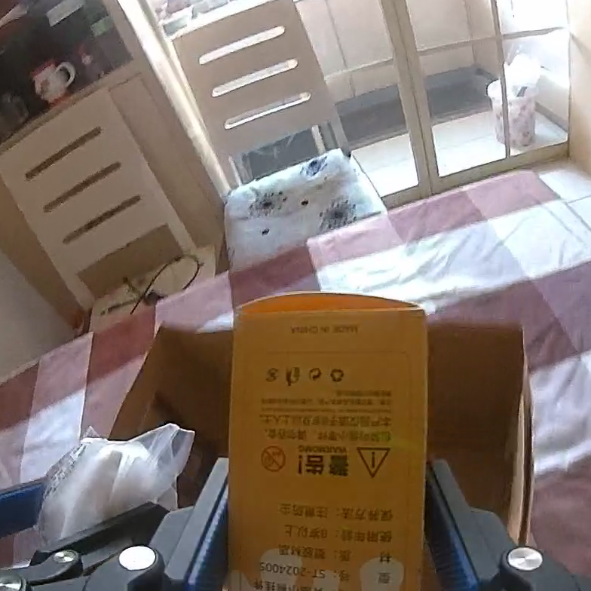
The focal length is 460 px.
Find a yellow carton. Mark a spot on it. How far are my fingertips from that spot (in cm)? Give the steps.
Where the fingertips would meet: pixel (332, 475), depth ≈ 12.9 cm
Yellow carton: pixel (327, 473), depth ≈ 9.7 cm
Forward = object depth - fingertip depth = 9.7 - 12.9 = -3.2 cm
Right of the fingertips ≈ -0.1 cm
Down from the fingertips ≈ -1.0 cm
Distance = √(forward² + right² + down²) = √((-3.2)² + (-0.1)² + (-1.0)²) = 3.4 cm
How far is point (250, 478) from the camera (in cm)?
10.0
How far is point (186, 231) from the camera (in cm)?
121.2
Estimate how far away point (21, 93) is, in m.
0.849
